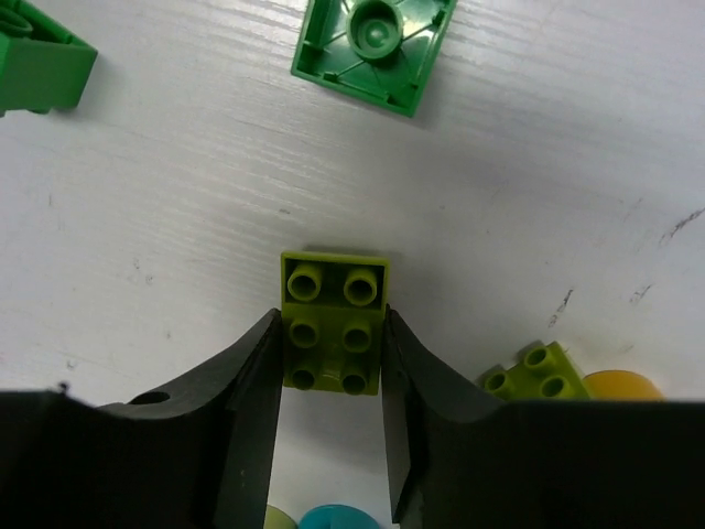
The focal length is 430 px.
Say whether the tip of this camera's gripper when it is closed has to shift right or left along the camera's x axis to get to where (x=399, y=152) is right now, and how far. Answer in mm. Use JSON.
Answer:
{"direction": "right", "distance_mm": 20}

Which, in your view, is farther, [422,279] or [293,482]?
[293,482]

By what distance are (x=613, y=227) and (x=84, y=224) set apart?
0.17 meters

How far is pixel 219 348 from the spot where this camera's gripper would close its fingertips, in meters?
0.05

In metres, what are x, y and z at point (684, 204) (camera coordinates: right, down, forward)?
(0.099, -0.020, 0.128)

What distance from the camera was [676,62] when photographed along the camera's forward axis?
0.373 ft

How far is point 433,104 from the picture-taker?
0.404ft

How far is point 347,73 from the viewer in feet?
0.36

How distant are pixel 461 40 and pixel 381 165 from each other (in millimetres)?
40

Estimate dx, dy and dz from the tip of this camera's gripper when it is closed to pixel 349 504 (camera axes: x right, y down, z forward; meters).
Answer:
(0.005, 0.086, 0.039)

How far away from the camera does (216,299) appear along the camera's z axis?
0.15 meters

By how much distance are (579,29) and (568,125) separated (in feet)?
0.08

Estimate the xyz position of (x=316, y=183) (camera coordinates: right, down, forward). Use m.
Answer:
(-0.011, -0.027, 0.135)

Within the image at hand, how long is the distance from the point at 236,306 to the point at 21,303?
0.09 metres

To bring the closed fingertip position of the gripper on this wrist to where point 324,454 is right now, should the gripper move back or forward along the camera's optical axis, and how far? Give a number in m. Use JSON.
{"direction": "forward", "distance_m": 0.029}

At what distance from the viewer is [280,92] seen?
126 millimetres

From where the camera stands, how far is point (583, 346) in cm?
14.8

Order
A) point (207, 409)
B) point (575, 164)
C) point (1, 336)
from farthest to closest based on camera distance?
point (1, 336) > point (575, 164) > point (207, 409)

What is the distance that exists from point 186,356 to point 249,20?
118mm

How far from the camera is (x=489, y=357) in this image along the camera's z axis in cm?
15.4

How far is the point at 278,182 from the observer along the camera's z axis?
13.6cm

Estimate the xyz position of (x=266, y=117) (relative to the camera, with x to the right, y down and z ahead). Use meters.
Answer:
(-0.026, -0.046, 0.129)

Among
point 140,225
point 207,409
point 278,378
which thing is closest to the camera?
point 207,409

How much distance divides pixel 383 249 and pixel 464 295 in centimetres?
3.2

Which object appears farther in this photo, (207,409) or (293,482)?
(293,482)

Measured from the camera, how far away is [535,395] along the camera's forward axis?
0.438ft

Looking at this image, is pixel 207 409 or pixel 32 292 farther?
pixel 32 292
